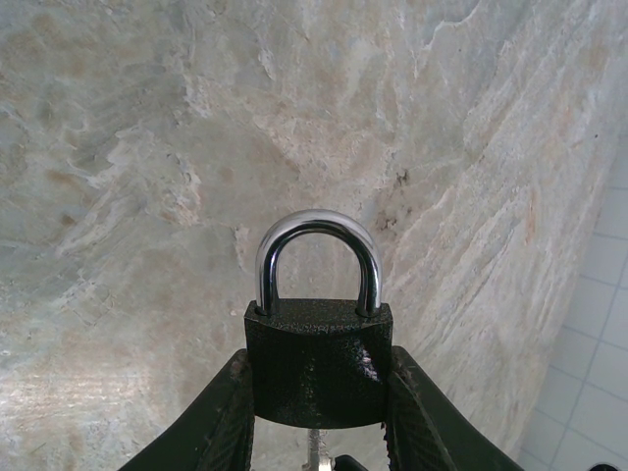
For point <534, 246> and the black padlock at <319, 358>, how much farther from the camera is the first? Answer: 319 millimeters more distance.
